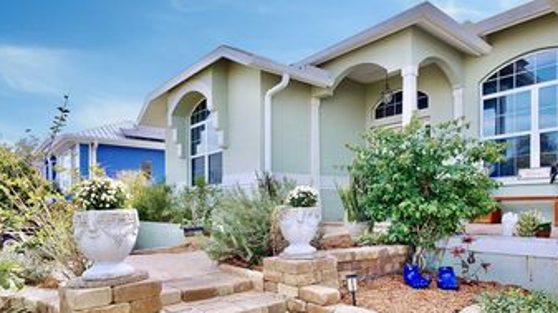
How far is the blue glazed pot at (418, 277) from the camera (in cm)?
423.8
